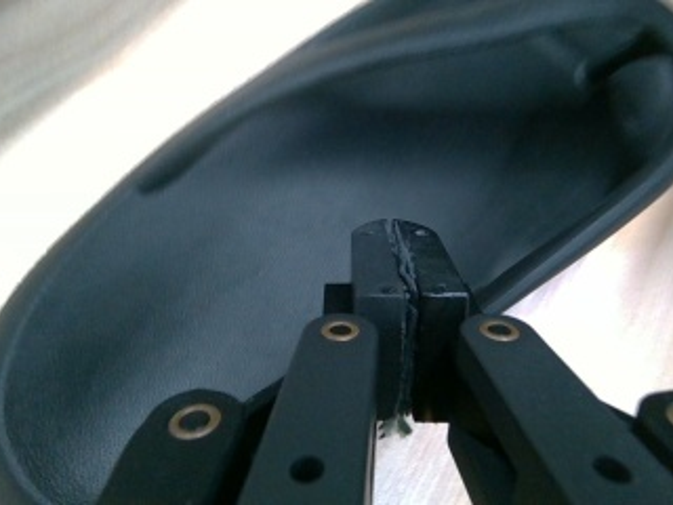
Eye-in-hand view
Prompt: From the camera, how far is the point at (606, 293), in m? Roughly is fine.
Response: ~0.18m

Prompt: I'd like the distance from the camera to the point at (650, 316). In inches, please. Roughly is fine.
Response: ~7in

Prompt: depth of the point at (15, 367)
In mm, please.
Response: ~104mm

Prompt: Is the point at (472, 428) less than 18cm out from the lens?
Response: yes

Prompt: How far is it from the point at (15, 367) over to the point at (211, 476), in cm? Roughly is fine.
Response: ~8cm

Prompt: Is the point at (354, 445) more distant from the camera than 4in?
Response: no

